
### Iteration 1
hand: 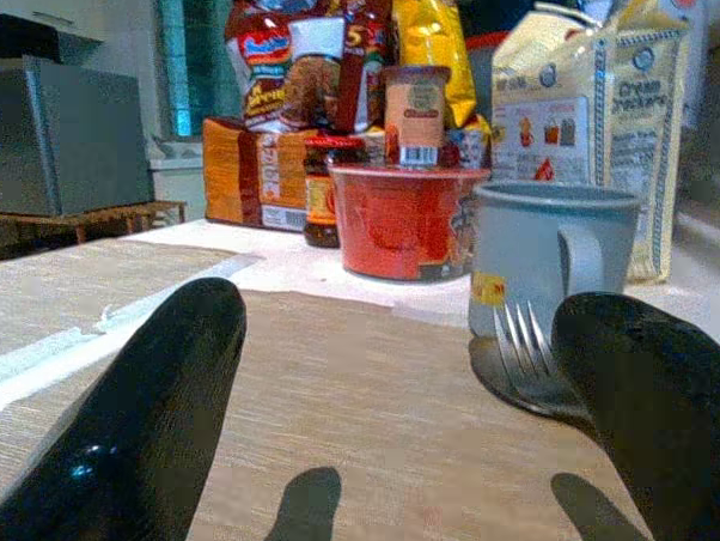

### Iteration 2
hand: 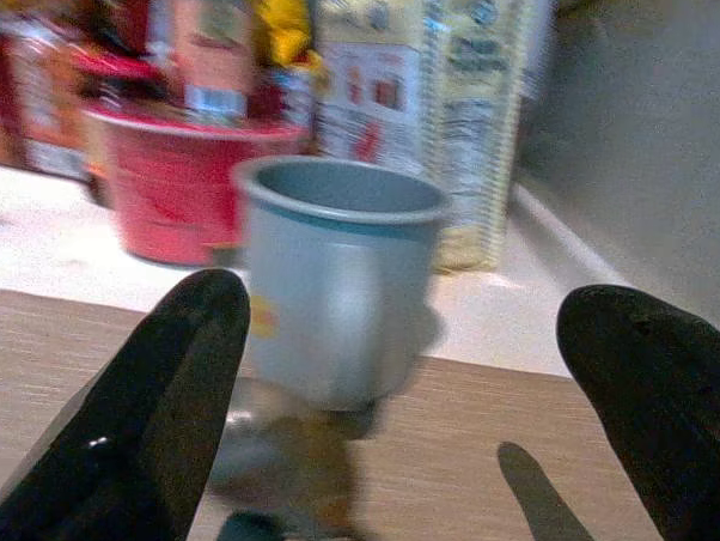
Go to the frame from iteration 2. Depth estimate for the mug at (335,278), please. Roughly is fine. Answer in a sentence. The mug at (335,278) lies at roughly 149 mm from the camera.
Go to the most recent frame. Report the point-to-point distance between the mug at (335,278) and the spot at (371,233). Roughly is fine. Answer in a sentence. A string stretched from the mug at (335,278) to the spot at (371,233) would measure 18 mm.
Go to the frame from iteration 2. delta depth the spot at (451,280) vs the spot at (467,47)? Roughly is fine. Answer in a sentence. Relative to the spot at (467,47), the spot at (451,280) is further back by 54 mm.
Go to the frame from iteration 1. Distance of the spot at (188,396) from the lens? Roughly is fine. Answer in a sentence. Along the camera's viewing axis, the spot at (188,396) is 69 mm out.
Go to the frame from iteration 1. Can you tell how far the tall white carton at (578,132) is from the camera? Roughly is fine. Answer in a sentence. By my estimate, the tall white carton at (578,132) is 336 mm from the camera.
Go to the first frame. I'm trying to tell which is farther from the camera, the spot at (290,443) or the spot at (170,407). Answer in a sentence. Of the two, the spot at (290,443) and the spot at (170,407), the farther is the spot at (290,443).
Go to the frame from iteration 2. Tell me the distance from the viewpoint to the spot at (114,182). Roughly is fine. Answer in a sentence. The spot at (114,182) is at a depth of 274 mm.
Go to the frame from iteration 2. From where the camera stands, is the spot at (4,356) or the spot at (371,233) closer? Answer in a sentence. Looking at the spot at (4,356) and the spot at (371,233), the camera sits closer to the spot at (371,233).
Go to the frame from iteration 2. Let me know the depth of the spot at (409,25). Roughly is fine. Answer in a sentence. The depth of the spot at (409,25) is 262 mm.
